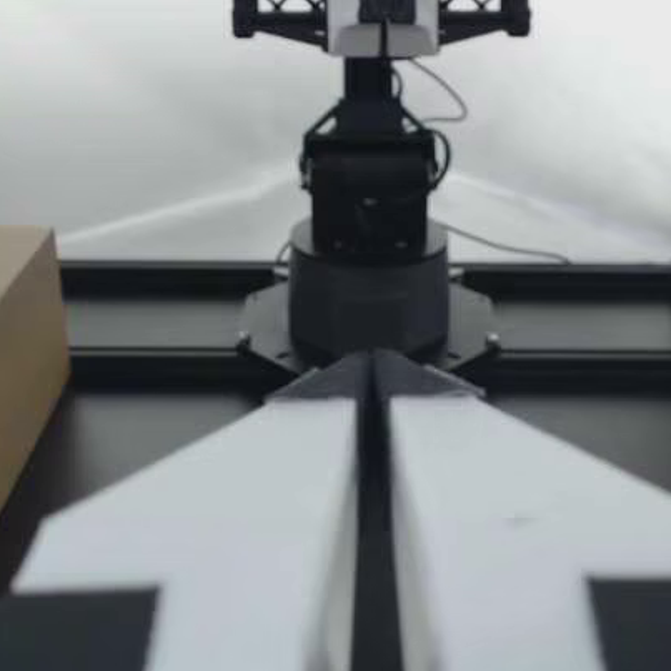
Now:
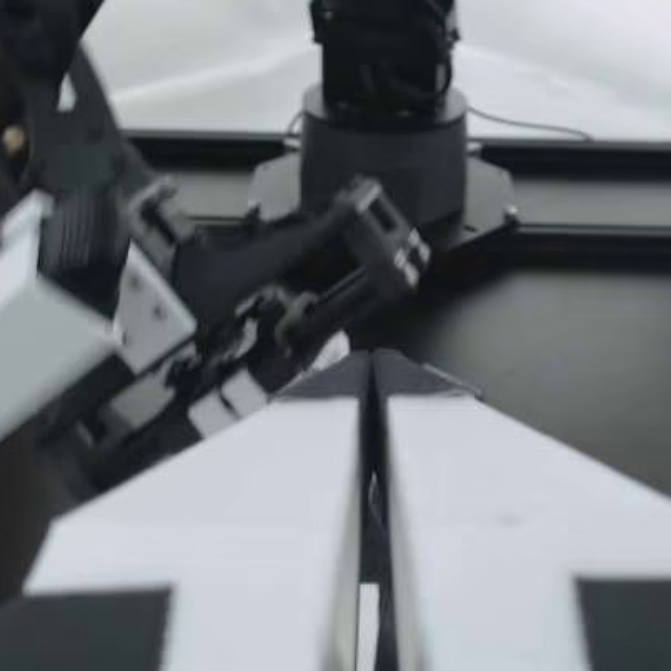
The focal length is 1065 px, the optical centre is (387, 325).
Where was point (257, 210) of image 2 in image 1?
[247, 341]
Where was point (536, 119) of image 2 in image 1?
[516, 242]
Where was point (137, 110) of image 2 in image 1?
[125, 241]
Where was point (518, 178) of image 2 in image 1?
[500, 305]
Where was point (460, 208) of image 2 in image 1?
[444, 336]
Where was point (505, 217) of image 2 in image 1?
[487, 343]
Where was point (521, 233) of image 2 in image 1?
[504, 360]
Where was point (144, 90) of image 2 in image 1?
[132, 222]
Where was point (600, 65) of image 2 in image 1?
[576, 190]
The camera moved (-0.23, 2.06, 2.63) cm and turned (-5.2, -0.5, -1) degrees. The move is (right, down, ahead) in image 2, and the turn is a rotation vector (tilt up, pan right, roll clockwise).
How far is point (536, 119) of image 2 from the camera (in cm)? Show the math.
Match in image 1: (516, 242)
Lens distortion: small
Without the rotation = (516, 242) rotated by (5.2, 0.5, 1) degrees = (529, 146)
Shift in y = 146 - 119 = 27 px
Pixels from centre = 146 - 325 = -179 px
Depth = (focal length * move down - pixels from centre * move ahead) / shift = (1065 * 2.06 - (-179) * 2.63) / 27 = (2193.9 - (-470.77)) / 27 = 2664.67 / 27 = 98.7 cm
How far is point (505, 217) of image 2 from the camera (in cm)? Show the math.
Match in image 1: (487, 343)
Lens distortion: small
Without the rotation = (487, 343) rotated by (5.2, 0.5, 1) degrees = (497, 248)
Shift in y = 248 - 217 = 31 px
Pixels from centre = 248 - 325 = -77 px
Depth = (focal length * move down - pixels from centre * move ahead) / shift = (1065 * 2.06 - (-77) * 2.63) / 31 = (2193.9 - (-202.51)) / 31 = 2396.41 / 31 = 77.3 cm
